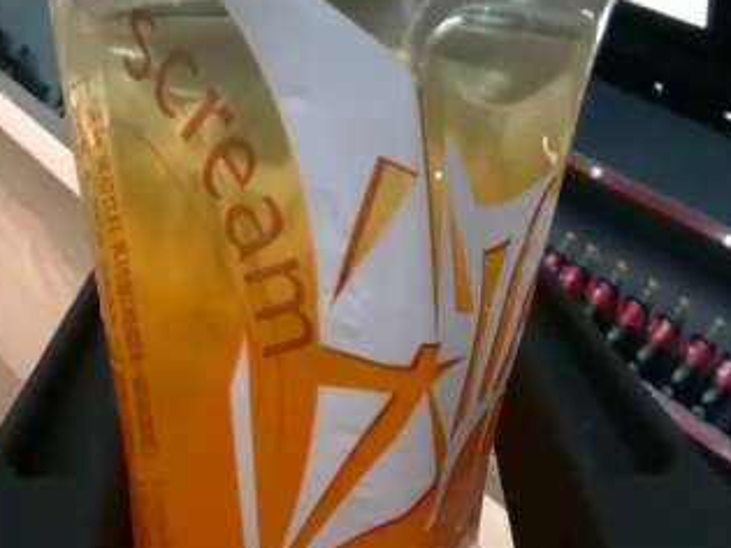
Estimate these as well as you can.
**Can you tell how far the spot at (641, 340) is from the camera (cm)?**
Roughly 175.0 centimetres from the viewpoint.

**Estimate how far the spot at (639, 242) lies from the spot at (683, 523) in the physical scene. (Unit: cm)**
The distance is about 183.5 centimetres.

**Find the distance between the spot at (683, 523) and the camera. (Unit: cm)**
That's 7.9 centimetres.

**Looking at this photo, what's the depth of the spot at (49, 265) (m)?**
Looks like 0.511 metres.

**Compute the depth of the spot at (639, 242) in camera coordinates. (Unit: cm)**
181.9 centimetres from the camera.

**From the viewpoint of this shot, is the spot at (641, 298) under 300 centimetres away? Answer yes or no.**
Yes

